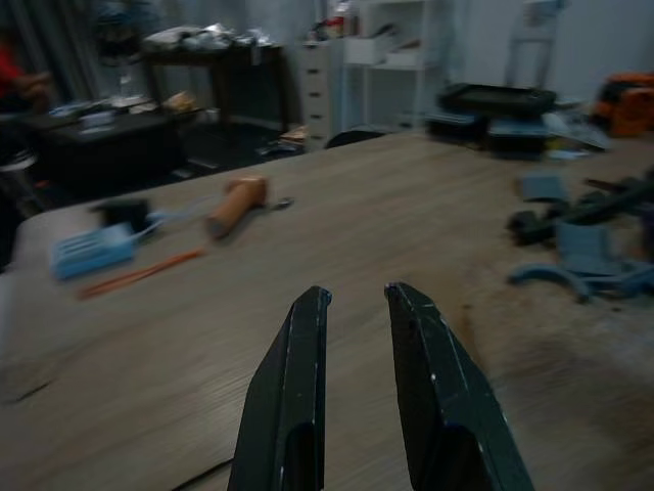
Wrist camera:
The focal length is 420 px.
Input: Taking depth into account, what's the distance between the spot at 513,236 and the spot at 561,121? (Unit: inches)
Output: 14.4 in
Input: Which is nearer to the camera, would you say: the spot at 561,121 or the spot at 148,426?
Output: The spot at 148,426
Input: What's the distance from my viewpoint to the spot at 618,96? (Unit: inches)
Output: 29.3 in
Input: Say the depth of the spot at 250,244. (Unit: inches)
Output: 17.9 in
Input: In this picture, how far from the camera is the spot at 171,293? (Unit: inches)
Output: 15.1 in
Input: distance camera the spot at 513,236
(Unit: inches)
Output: 17.2 in
